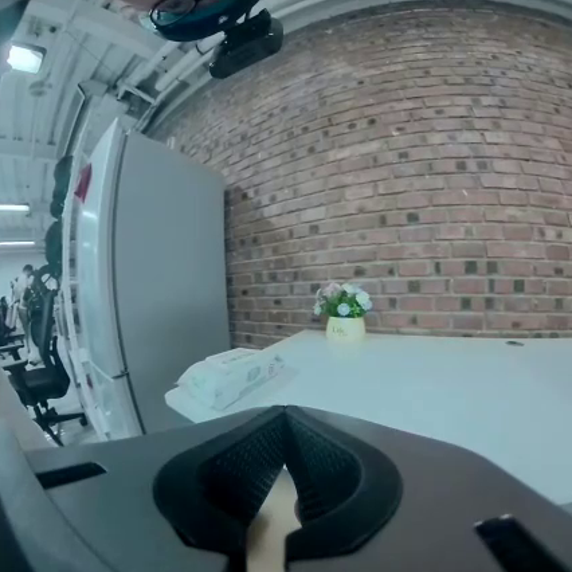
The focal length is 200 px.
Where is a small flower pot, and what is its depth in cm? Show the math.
Position in the image: (340, 328)
Edge pixels: (326, 329), (364, 329)
Apparent size = 364 − 326 = 38 px
Actual size ≈ 11.5 cm
Depth = focal length × actual size ÷ apparent size = 200 × 11.5 ÷ 38 = 60.5 cm
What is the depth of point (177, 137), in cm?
105.6
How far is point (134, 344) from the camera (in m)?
0.53
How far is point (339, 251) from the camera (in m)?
0.71
